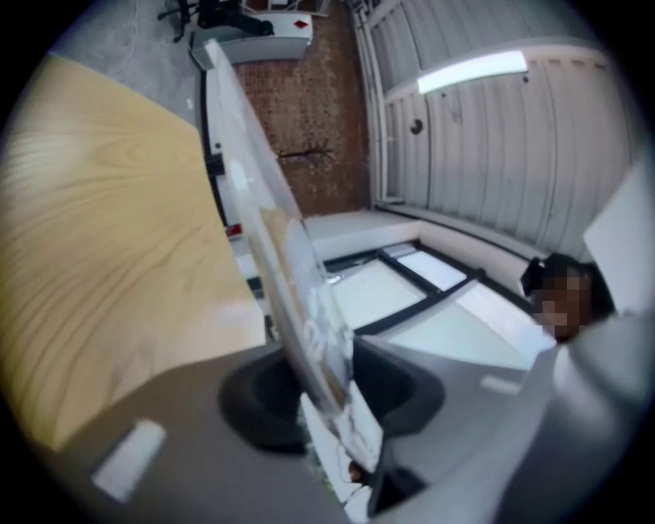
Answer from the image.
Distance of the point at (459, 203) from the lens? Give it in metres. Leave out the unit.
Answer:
1.48
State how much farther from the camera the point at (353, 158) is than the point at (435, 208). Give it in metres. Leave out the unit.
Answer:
0.42
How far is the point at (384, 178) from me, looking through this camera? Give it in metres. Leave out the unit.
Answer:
2.15
